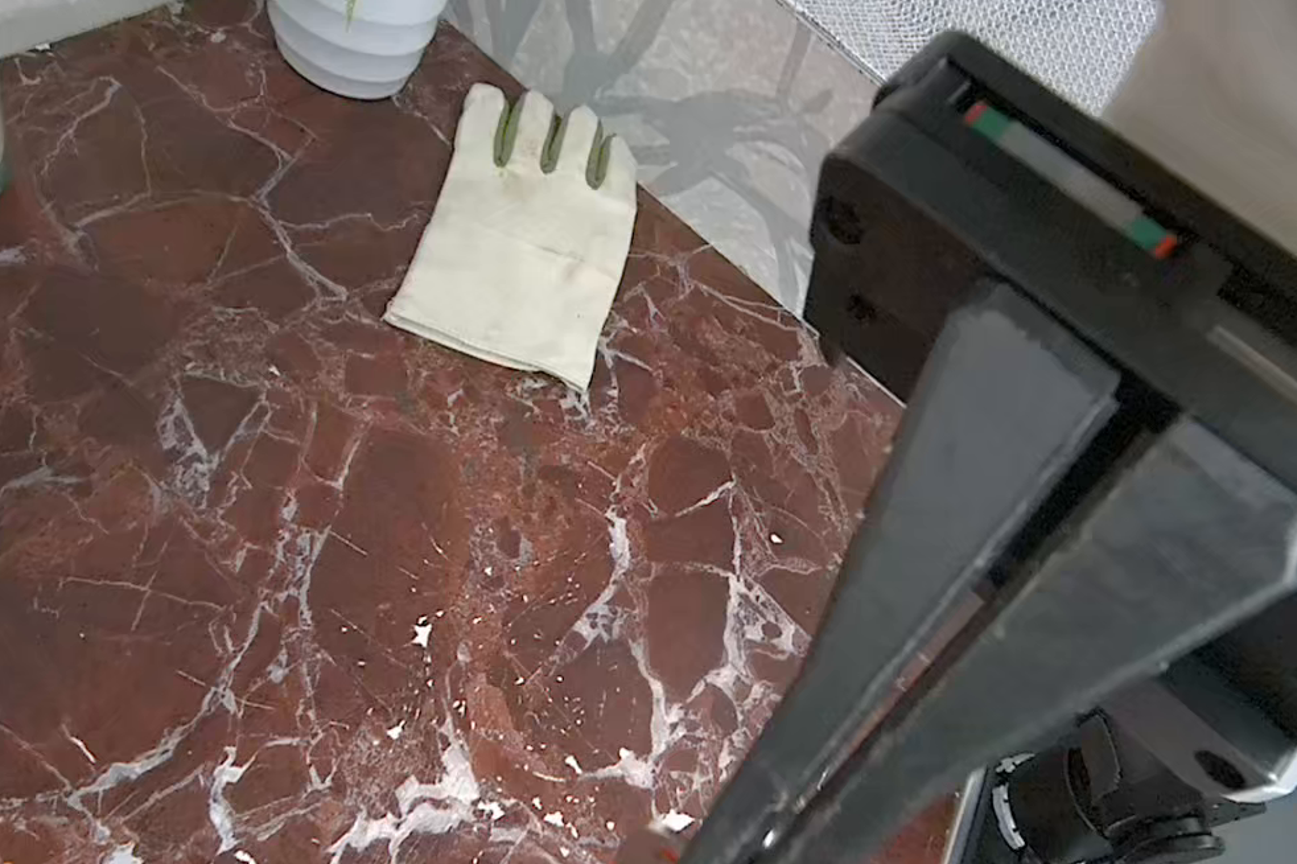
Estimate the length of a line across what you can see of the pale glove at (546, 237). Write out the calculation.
True size ≈ 13.2 cm
Endpoints: (438, 202), (624, 262)
Size in pixels = sqrt((624 - 438)^2 + (262 - 202)^2) = 195 px
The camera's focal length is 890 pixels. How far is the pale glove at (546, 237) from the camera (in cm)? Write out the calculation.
Distance = focal length * true size / size in pixels = 890 * 13.2 / 195 = 60.2 cm
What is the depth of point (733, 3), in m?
0.666
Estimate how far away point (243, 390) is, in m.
0.480
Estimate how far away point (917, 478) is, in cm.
10.1
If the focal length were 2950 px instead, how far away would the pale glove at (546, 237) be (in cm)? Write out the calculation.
Distance = focal length * true size / size in pixels = 2950 * 13.2 / 195 = 199.7 cm
